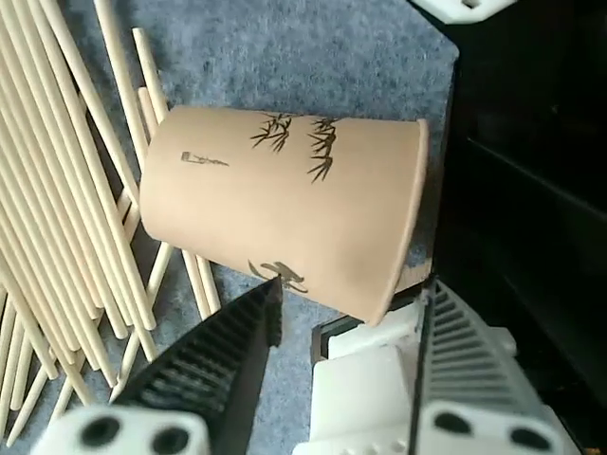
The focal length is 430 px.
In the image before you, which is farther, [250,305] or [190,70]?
[190,70]

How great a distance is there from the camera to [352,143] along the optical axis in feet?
0.439

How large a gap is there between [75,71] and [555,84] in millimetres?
189

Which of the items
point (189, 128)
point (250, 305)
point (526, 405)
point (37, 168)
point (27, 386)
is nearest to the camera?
point (526, 405)

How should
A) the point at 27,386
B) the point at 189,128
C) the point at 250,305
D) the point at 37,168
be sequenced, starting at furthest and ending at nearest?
the point at 27,386 → the point at 37,168 → the point at 189,128 → the point at 250,305

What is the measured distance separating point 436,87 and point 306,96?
0.051 m

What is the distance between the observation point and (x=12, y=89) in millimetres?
181

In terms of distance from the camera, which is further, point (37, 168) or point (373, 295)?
point (37, 168)

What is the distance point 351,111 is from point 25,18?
137 mm

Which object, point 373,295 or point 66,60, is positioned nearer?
point 373,295

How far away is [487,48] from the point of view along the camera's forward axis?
16.0 centimetres

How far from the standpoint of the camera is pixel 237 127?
15.3 cm

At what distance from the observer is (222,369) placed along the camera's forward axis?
0.310ft

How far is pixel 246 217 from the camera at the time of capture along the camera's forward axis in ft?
0.471

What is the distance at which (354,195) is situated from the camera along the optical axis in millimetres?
128

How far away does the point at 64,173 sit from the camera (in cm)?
19.3

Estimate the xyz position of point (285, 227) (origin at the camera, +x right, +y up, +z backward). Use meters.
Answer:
(-0.006, 0.000, -0.138)

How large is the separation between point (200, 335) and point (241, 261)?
51 millimetres

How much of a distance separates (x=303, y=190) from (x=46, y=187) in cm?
13.1

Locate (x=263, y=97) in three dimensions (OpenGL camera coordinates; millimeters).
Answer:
(-17, 53, -176)

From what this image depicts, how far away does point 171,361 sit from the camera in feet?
0.312

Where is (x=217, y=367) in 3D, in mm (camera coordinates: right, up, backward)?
(-19, -31, -95)

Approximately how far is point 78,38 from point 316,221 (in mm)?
129
